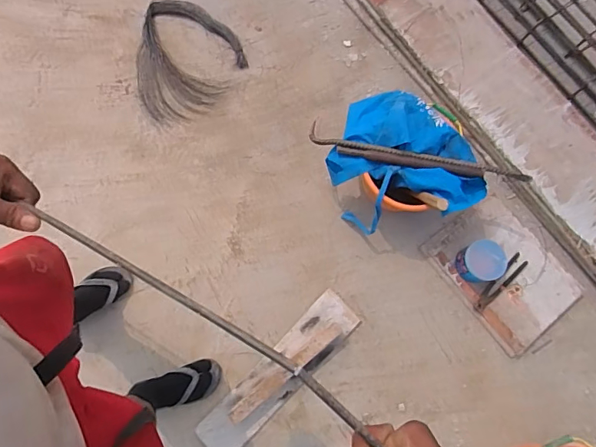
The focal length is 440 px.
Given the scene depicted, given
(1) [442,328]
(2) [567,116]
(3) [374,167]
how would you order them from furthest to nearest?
(2) [567,116], (1) [442,328], (3) [374,167]

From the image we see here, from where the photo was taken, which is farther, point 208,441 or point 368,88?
point 368,88

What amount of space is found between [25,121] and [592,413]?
2.164m

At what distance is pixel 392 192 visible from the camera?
1.304 m

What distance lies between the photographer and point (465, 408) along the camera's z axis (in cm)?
137.8

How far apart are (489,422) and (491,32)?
4.449 feet

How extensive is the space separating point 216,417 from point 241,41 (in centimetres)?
131.2

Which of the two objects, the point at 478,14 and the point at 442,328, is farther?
the point at 478,14

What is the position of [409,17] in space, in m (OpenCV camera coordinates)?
(0.409, -0.755, 1.604)

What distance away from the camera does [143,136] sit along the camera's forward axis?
154.6 centimetres

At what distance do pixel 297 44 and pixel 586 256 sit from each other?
126.1 centimetres

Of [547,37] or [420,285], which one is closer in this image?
[420,285]

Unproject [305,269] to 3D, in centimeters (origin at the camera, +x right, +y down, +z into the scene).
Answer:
(2.4, 15.4, 145.4)

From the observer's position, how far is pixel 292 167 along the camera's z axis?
1.524 m

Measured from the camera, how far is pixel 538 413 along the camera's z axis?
55.19 inches

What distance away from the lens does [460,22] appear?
5.235ft

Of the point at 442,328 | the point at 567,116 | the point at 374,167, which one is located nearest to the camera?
the point at 374,167

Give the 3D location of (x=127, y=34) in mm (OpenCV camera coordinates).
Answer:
(-642, -709, 1646)

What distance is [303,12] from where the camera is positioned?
5.554 ft

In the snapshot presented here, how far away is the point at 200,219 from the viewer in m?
1.472

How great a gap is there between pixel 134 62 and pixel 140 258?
0.729 m

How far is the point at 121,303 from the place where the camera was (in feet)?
4.561

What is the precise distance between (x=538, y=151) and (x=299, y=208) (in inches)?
33.80
